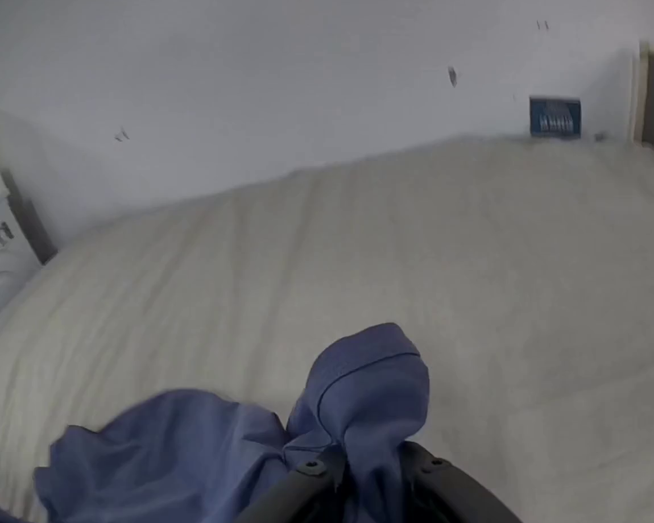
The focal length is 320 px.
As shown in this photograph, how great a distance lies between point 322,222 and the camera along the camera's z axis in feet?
1.62

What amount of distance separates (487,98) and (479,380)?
2.623 feet

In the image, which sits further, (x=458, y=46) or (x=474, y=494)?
(x=458, y=46)

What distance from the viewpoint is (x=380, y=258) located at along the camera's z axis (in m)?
0.38

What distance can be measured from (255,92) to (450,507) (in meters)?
0.92

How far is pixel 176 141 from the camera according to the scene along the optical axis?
0.87 metres

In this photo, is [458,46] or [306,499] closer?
[306,499]

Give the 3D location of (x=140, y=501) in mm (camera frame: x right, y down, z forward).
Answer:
(-157, 177, 181)

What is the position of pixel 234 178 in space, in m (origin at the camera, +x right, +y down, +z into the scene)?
(-0.273, -0.244, 0.918)

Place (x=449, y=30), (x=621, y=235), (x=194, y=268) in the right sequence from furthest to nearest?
(x=449, y=30) → (x=194, y=268) → (x=621, y=235)

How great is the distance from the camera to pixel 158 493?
0.615ft

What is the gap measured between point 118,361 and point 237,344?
0.17 metres

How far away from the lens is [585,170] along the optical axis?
0.47m

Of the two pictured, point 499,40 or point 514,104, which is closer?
point 499,40

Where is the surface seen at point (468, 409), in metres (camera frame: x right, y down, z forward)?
(0.099, 0.104, 0.197)

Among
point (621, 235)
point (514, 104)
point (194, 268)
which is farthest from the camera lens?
point (514, 104)

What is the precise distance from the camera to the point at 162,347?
0.34m

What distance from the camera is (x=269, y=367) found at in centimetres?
27.8

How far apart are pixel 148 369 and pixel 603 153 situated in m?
0.93

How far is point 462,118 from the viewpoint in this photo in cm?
76.8

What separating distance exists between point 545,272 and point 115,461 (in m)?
0.46

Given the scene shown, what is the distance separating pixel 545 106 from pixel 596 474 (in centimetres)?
92.5

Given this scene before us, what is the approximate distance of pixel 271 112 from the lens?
811 millimetres
